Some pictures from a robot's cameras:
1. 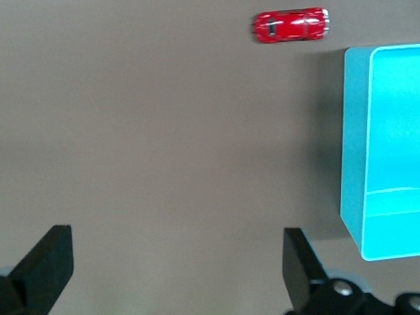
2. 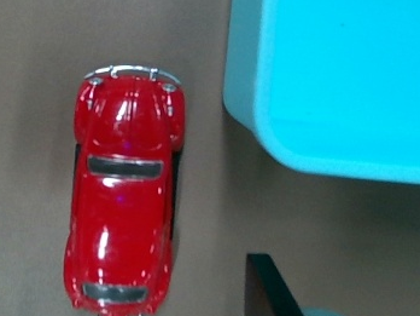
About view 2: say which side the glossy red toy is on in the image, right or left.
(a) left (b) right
a
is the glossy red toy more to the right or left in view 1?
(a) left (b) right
b
